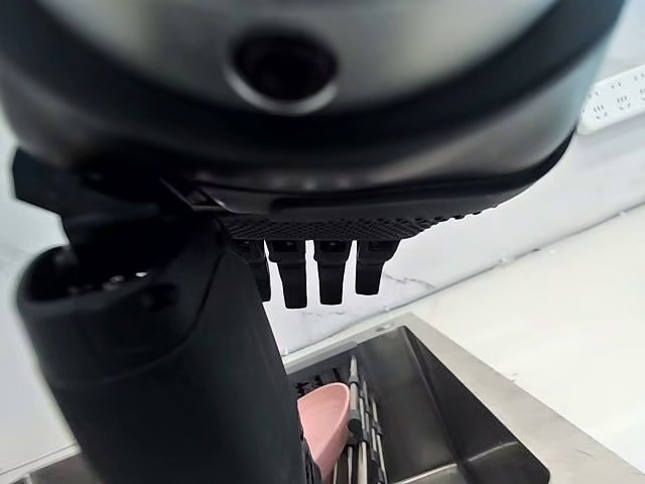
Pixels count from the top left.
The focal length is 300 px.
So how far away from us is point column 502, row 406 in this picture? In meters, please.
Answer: 0.142 meters.
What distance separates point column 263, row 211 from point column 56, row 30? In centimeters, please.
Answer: 4.0 centimeters.
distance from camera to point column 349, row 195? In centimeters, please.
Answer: 6.3 centimeters.
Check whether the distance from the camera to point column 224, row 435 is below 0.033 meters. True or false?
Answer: False.
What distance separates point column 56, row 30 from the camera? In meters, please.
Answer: 0.040 meters.
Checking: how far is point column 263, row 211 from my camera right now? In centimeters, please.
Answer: 6.5 centimeters.
